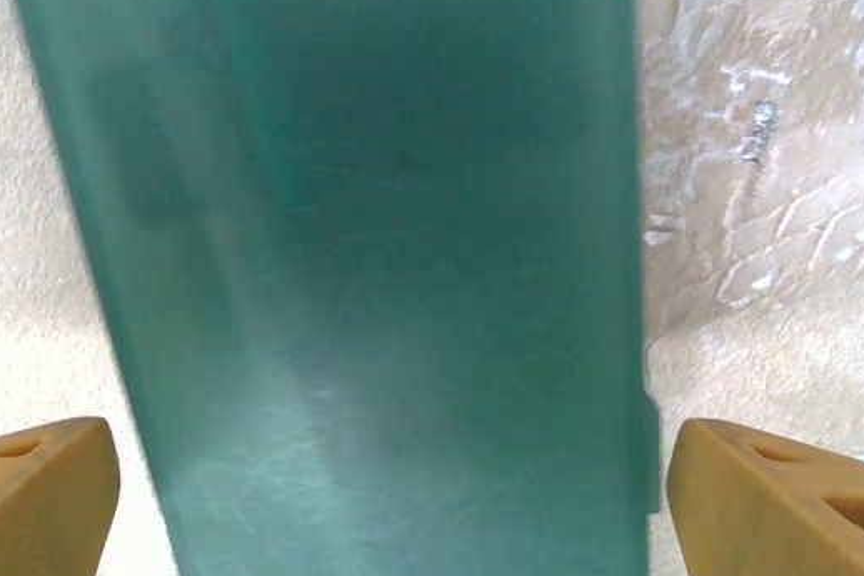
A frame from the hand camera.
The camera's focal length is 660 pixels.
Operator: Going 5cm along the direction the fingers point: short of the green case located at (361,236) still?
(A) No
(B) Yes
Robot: A
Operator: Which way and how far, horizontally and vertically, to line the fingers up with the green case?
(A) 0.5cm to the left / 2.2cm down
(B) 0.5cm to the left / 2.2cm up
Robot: B
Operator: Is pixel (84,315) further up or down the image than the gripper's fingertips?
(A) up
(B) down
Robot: A
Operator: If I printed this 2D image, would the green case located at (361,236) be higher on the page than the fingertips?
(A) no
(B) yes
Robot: B
